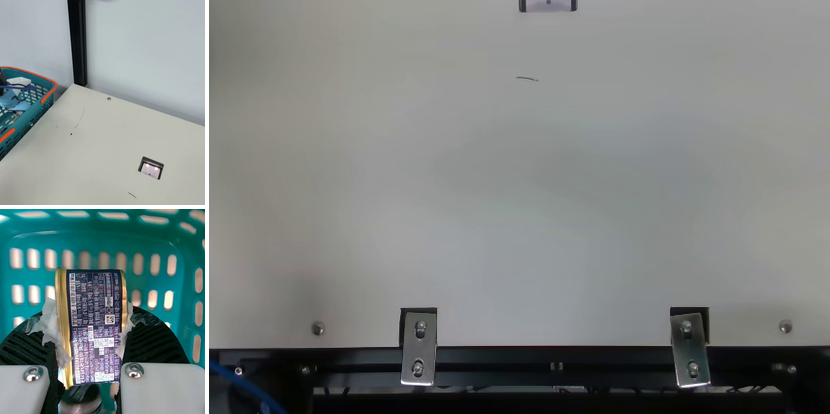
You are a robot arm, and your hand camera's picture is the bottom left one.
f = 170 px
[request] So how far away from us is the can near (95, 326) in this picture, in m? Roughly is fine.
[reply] 0.11 m
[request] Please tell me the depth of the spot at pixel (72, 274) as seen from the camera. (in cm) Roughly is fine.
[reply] 11 cm
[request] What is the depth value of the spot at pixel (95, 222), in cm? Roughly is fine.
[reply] 15 cm
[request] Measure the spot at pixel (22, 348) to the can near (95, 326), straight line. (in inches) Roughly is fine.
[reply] 2 in
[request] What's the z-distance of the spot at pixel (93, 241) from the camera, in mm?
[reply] 168 mm
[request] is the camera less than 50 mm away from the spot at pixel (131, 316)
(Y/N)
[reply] N
